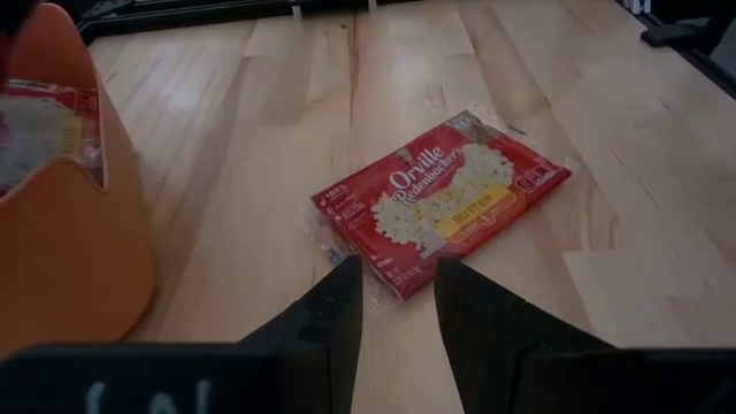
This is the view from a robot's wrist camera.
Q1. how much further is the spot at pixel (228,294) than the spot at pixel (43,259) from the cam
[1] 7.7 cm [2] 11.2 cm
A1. 1

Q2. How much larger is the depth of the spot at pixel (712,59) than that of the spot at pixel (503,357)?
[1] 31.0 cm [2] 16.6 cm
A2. 1

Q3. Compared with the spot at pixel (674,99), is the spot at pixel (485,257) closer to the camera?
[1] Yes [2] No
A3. 1

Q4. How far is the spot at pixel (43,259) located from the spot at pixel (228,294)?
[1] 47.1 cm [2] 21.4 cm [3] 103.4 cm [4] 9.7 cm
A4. 4

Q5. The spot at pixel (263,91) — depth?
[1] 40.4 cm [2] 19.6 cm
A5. 1

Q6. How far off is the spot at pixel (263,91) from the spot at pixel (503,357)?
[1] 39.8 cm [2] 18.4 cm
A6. 1

